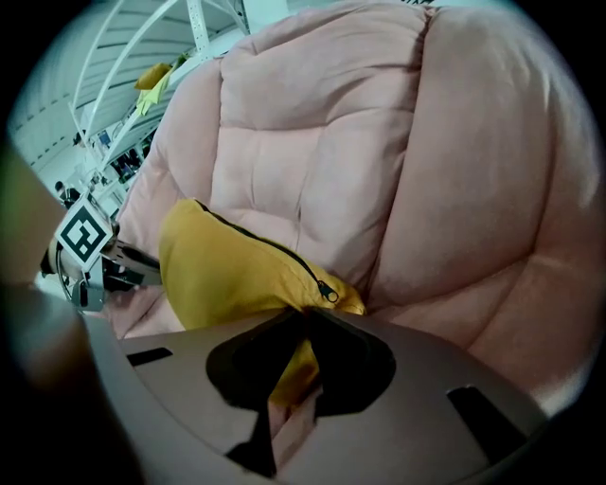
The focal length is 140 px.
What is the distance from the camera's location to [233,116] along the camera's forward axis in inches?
7.70

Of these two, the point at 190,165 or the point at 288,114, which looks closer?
the point at 288,114

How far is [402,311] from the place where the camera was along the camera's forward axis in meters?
0.09

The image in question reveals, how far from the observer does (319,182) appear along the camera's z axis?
0.523 ft

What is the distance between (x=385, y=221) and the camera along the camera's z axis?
0.421 ft

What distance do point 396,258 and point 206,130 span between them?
0.39m

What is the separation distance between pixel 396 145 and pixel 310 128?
0.390 feet

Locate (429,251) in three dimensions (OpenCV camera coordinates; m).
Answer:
(0.083, 0.008, 0.077)

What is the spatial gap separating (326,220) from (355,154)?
7.6 centimetres

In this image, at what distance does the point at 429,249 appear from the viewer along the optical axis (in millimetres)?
77

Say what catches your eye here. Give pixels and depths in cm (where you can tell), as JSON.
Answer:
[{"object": "cushion", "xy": [222, 265]}, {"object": "pink backrest", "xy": [312, 141], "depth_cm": 16.8}]

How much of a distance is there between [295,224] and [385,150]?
0.15m

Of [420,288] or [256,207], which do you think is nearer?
[420,288]

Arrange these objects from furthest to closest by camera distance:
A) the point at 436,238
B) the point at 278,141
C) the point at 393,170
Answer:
the point at 278,141 > the point at 393,170 > the point at 436,238

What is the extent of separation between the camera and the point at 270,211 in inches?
9.35

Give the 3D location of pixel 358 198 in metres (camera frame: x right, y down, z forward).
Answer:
(0.054, -0.041, 0.134)

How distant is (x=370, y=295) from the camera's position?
0.13m

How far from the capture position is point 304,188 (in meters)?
0.18
